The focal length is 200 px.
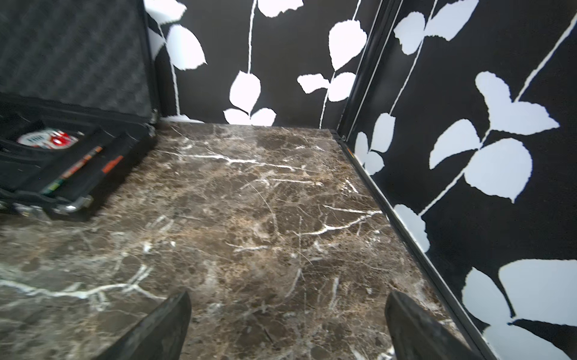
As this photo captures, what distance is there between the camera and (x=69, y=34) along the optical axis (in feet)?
1.107

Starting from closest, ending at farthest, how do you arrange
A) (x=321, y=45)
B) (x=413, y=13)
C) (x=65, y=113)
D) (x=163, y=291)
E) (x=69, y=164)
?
1. (x=163, y=291)
2. (x=69, y=164)
3. (x=65, y=113)
4. (x=413, y=13)
5. (x=321, y=45)

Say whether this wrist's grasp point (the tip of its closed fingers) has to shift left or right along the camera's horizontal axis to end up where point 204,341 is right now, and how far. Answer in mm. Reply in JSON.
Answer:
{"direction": "left", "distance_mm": 86}

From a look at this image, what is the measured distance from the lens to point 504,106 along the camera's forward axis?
279 millimetres

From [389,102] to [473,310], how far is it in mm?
410

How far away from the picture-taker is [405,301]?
8.2 centimetres

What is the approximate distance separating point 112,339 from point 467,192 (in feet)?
1.649

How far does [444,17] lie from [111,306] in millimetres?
632

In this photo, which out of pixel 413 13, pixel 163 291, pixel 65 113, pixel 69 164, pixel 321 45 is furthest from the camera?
pixel 321 45

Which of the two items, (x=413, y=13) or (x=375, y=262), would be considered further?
(x=413, y=13)

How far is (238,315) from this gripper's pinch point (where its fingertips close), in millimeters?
174

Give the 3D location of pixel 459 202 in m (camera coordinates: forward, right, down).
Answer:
(0.338, 0.292, 0.027)

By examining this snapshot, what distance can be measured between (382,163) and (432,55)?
226mm

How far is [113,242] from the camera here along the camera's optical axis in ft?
0.875

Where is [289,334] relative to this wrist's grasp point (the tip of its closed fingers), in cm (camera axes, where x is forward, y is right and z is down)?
(13.4, 0.3, 10.7)

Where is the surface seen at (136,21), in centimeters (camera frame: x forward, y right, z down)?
(32.7, -24.3, -24.9)

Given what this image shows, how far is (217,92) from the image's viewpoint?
0.509 m

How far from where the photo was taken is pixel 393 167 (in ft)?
1.570

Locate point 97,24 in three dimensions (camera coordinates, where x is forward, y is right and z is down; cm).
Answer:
(33.0, -30.8, -24.6)

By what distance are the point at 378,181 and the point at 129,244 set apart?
52.4 centimetres

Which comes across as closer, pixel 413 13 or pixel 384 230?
pixel 384 230

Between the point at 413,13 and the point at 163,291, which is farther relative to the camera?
the point at 413,13

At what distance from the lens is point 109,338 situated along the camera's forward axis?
0.659ft

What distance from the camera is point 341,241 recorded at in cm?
33.0

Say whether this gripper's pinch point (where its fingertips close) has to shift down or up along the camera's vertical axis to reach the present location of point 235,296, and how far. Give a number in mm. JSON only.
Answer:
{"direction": "down", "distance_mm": 76}

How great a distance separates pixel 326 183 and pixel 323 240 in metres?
0.136

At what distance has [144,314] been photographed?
0.720 ft
